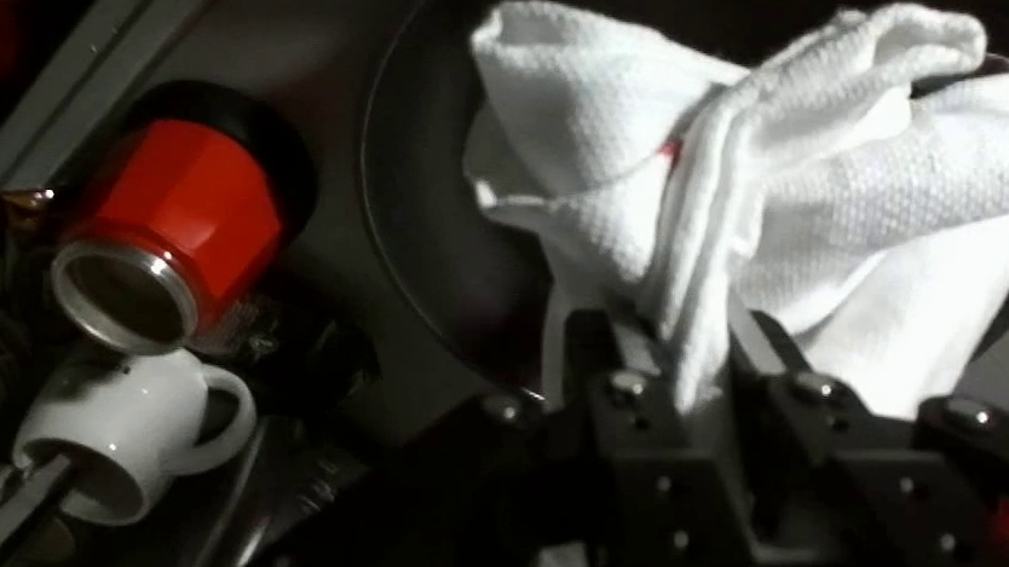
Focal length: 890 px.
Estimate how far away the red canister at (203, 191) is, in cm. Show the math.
Actual span ~ 14.6 cm
Opposite edges: (108, 345), (258, 103)
Apparent span = sqrt((258 - 108)**2 + (345 - 103)**2) = 285 px
Depth = focal length * actual span / apparent span = 890 * 14.6 / 285 = 45.6 cm
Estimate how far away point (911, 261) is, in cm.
16.0
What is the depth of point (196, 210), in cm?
43.3
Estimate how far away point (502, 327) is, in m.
0.473
